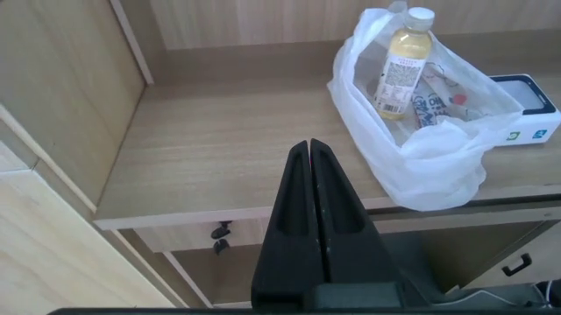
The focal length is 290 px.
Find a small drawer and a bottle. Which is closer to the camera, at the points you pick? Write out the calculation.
Small drawer: pixel (188, 236), depth ≈ 47.4 cm
Bottle: pixel (412, 42), depth ≈ 42.7 cm
Compare the depths: 42.7 < 47.4
Closer: bottle
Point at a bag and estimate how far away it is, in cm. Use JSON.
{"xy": [423, 160], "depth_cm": 34.3}
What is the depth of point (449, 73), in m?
0.50
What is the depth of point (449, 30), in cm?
73.1
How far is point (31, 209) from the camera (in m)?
0.36
